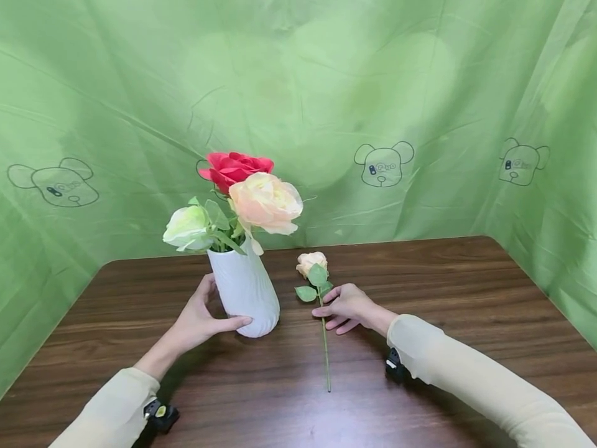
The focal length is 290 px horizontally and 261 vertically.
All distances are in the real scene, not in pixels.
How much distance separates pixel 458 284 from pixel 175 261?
658 mm

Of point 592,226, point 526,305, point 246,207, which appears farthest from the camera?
point 526,305

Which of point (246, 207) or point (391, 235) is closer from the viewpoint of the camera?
point (246, 207)

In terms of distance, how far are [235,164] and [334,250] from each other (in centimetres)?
44.6

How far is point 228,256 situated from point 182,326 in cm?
16.0

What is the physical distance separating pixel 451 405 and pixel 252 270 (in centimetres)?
38.1

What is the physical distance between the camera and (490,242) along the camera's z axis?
0.70 metres

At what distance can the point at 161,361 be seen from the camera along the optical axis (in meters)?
0.44

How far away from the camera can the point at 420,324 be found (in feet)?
1.37

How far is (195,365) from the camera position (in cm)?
52.2

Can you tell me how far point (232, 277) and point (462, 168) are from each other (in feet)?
1.73

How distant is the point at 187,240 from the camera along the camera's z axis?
36.8cm

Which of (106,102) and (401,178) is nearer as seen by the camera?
(106,102)

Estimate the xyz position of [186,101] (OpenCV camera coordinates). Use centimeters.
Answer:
(-18.3, -22.4, 49.8)

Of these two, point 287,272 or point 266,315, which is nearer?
point 266,315

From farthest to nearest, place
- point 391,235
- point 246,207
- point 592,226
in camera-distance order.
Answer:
point 391,235
point 592,226
point 246,207

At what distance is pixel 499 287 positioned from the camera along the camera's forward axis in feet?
1.92

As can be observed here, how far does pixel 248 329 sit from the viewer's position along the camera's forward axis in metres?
0.50

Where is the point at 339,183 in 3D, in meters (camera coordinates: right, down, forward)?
(0.086, -0.094, 0.605)

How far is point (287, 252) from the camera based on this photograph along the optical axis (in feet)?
2.47

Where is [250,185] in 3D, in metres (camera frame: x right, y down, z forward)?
(-0.047, -0.042, 0.288)

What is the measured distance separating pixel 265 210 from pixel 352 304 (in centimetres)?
29.7

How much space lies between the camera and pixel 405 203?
2.127 feet
